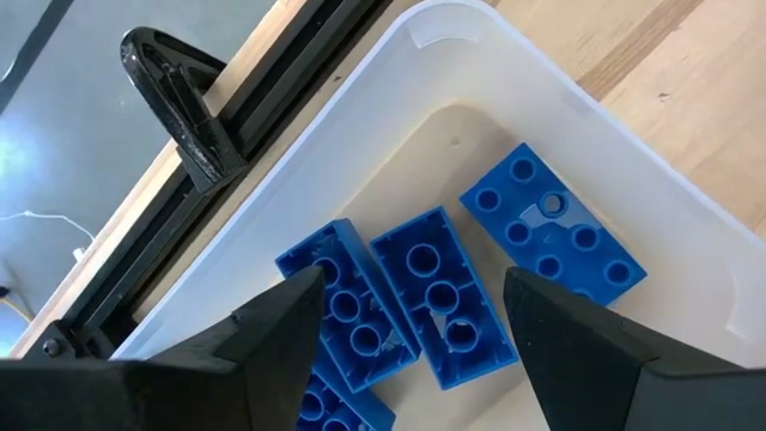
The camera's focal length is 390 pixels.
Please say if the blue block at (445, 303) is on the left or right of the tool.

right

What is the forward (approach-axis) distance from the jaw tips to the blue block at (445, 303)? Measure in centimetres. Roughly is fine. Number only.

3

